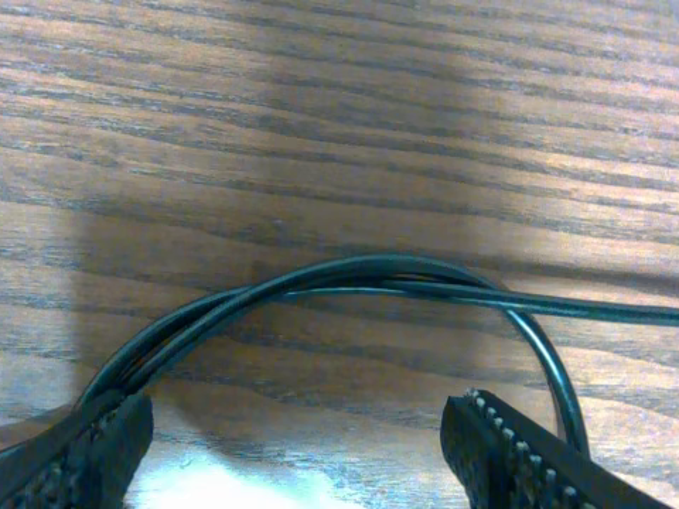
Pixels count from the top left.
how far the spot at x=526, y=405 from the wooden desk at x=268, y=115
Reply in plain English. The direct distance between the spot at x=526, y=405 and the wooden desk at x=268, y=115 works out to 9.6 cm.
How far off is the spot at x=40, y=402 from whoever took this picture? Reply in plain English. Judging by eye, the spot at x=40, y=402 is 9.5 cm from the camera.
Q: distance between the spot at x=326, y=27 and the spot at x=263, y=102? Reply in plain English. The distance from the spot at x=326, y=27 to the spot at x=263, y=102 is 2.4 cm.
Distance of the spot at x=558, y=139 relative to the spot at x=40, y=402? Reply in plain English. distance from the spot at x=40, y=402 to the spot at x=558, y=139 is roughly 13.9 cm
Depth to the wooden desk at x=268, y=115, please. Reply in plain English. Seen from the camera, the wooden desk at x=268, y=115 lies at a depth of 10.7 cm.
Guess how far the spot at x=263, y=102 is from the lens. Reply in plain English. The spot at x=263, y=102 sits 10.7 cm from the camera.
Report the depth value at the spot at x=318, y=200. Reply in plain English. Looking through the camera, the spot at x=318, y=200 is about 10.9 cm away.
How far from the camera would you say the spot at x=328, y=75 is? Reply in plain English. In this image, the depth of the spot at x=328, y=75 is roughly 11.0 cm.
